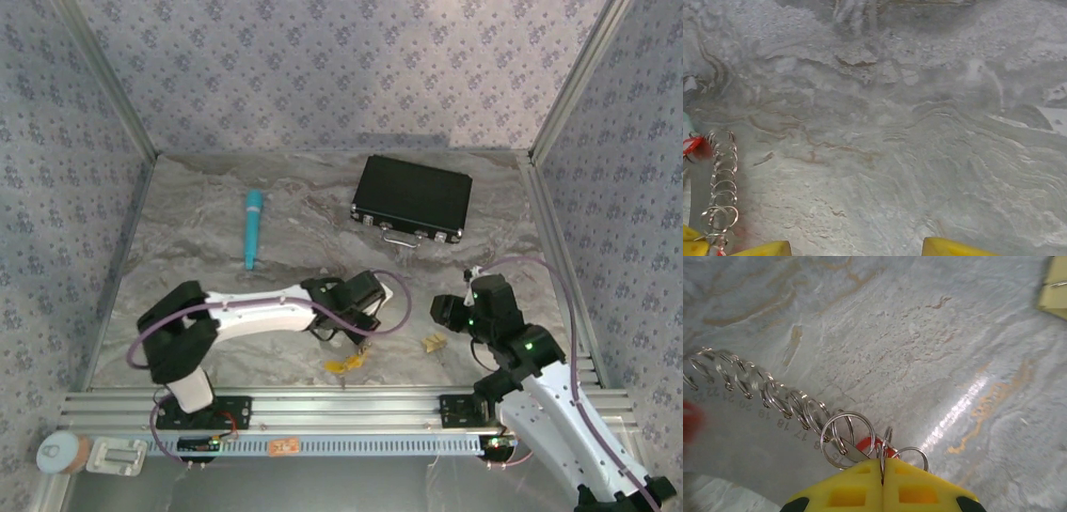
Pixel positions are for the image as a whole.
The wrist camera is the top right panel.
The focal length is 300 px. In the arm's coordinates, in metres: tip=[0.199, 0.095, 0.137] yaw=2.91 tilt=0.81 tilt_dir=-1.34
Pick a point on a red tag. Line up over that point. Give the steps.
Red tag: pixel (686, 147)
Where the gripper would land: (935, 234)
Error right in the image ≈ -0.247 m
Error up in the image ≈ 0.086 m
Image right, in the arm's axes = (cos(yaw), sin(yaw)) = (cos(2.91), sin(2.91)) = (-0.973, 0.230)
Image up, in the arm's axes = (-sin(yaw), cos(yaw)) = (-0.230, -0.973)
Move = error right × image right + error up × image up = -0.247 × (-0.973, 0.230) + 0.086 × (-0.230, -0.973) = (0.221, -0.140) m
Target = tip + move = (0.199, 0.095) + (0.221, -0.140) = (0.420, -0.045) m
Length of the move = √(0.221² + (-0.140)²) = 0.262 m
Lined up before the move (within 0.02 m)? 0.262 ≥ 0.02, so no
